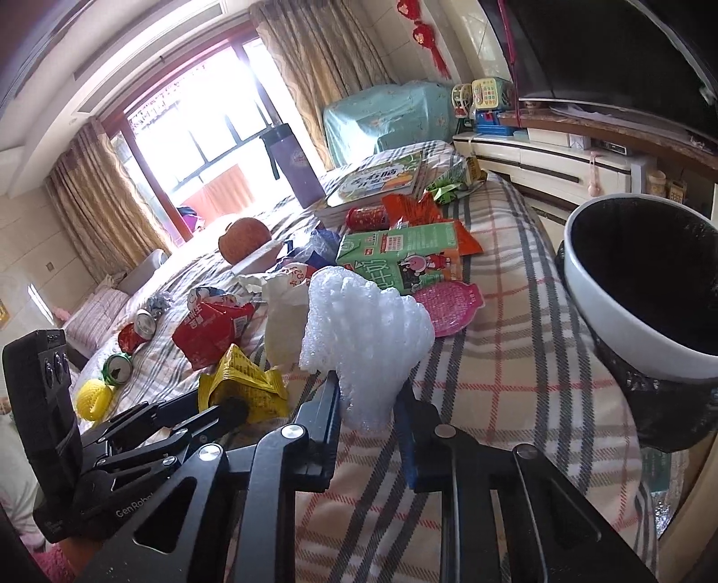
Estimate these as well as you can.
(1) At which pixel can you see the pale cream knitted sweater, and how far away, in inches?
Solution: Not in the image
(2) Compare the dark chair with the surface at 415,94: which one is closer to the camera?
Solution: No dark chair in this image
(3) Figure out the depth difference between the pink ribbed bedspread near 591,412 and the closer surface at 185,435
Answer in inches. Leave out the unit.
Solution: Pink ribbed bedspread not visible
